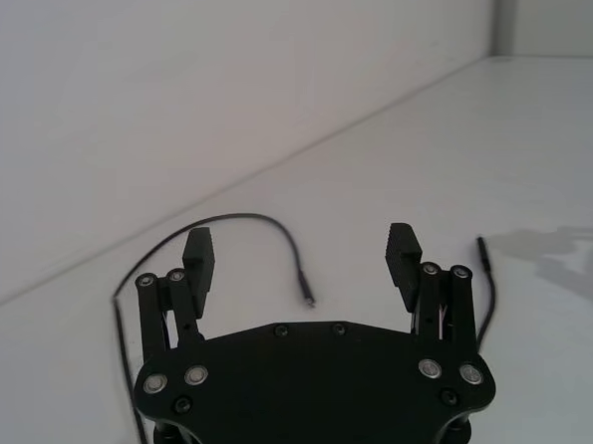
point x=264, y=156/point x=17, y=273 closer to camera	point x=17, y=273
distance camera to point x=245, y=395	3.8 inches
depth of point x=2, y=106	14.7 inches
